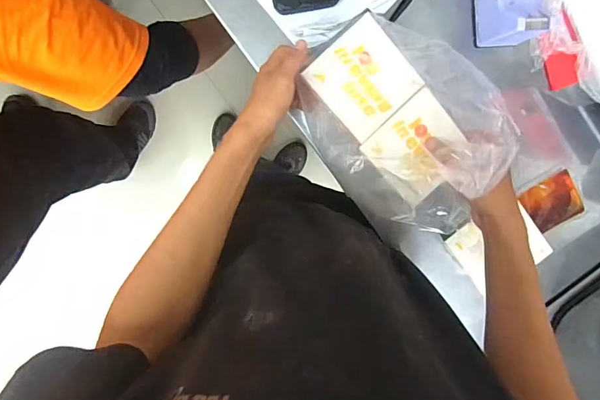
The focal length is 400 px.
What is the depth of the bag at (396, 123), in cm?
49.0
